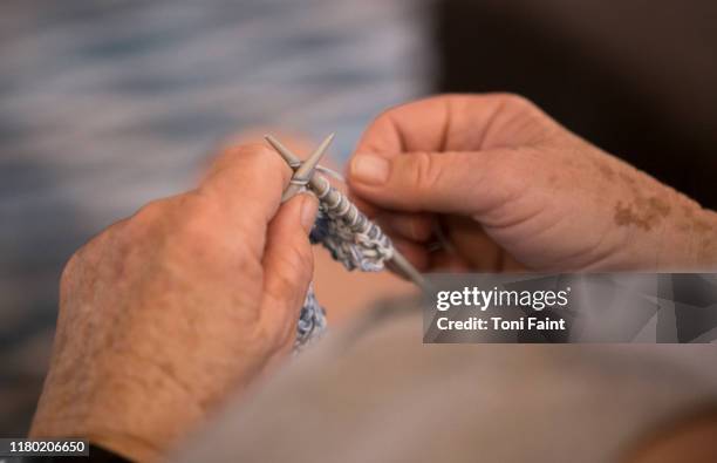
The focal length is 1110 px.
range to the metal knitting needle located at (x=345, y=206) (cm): 42.0
